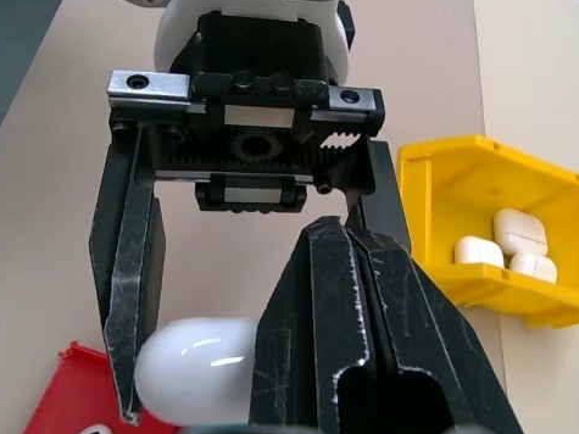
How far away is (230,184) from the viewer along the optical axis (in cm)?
15.1

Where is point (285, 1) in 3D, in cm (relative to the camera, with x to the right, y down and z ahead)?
(-0.1, -5.5, 12.3)

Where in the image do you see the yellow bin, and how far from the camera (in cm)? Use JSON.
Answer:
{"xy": [513, 237], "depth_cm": 38.7}

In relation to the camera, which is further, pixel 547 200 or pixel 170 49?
pixel 547 200

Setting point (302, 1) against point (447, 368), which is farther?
point (302, 1)

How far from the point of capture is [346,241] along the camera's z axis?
0.077m

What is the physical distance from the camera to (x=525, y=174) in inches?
14.40

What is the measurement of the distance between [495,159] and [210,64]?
0.953ft

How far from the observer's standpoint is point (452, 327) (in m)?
0.065

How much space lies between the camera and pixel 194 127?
12.8 cm

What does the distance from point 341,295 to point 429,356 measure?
0.014 meters

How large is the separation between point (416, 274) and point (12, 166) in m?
0.307

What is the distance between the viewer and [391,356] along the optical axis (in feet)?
0.198

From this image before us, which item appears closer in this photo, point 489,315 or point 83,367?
point 83,367

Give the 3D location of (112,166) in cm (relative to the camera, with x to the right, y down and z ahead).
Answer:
(-4.4, -1.3, 12.4)

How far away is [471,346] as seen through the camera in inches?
2.48

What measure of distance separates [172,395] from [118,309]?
0.089ft

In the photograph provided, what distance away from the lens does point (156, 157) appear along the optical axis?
0.132 metres
